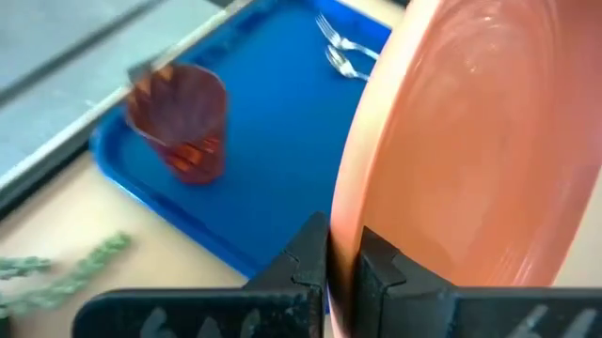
the fork seen at (x=328, y=33) to the spot at pixel (x=0, y=91) dist: 173 cm.
depth at the spoon seen at (x=345, y=64): 51 cm.
dist the spoon seen at (x=345, y=64) to the spot at pixel (x=378, y=77): 46 cm.
range to the fork seen at (x=328, y=33): 54 cm.
closer to camera (the spot at pixel (x=277, y=154) vs the spot at pixel (x=531, y=86)): The spot at pixel (x=531, y=86).
the spot at pixel (x=0, y=91) distance from viewpoint: 143 cm.
Euclidean distance the spot at pixel (x=277, y=154) to the spot at pixel (x=501, y=29): 32 cm.
viewer distance to the spot at pixel (x=220, y=228): 36 cm.
